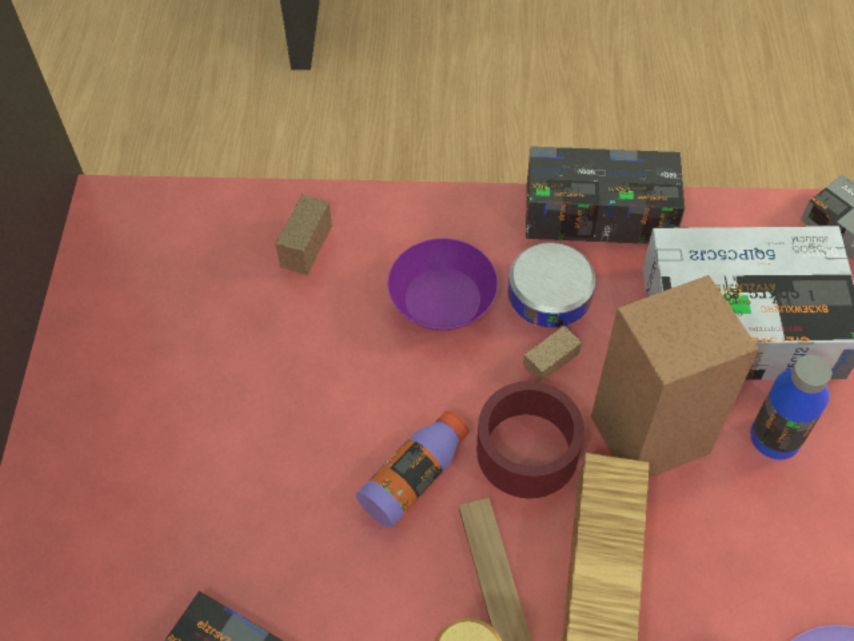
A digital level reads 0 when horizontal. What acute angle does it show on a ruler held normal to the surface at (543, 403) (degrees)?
0

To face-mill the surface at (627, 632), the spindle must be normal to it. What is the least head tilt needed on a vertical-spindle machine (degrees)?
0

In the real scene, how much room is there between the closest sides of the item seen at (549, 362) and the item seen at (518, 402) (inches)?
1

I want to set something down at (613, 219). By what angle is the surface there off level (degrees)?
90

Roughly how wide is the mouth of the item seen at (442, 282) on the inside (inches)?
4

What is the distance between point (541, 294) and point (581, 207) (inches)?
4

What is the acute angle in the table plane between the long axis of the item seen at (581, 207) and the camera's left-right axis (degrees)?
4

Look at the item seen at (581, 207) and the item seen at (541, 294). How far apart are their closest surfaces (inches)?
1

